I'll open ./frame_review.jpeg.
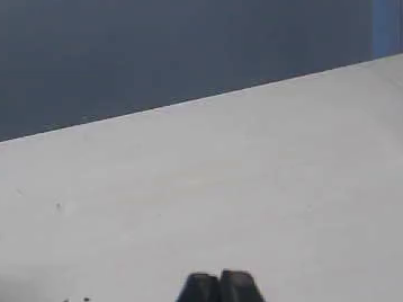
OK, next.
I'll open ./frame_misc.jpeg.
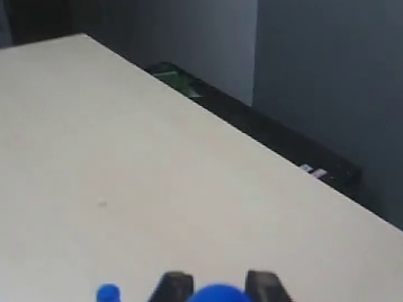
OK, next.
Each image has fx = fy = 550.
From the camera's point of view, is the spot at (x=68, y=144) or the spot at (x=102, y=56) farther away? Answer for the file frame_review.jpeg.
The spot at (x=102, y=56).
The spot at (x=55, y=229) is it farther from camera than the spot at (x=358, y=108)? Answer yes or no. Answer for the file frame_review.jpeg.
No.
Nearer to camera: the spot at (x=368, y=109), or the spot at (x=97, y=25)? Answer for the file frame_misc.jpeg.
The spot at (x=368, y=109).
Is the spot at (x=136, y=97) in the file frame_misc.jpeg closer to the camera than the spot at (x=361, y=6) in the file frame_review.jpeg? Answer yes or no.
Yes.
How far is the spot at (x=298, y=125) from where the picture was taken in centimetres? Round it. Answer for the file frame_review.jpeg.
Approximately 61 centimetres.
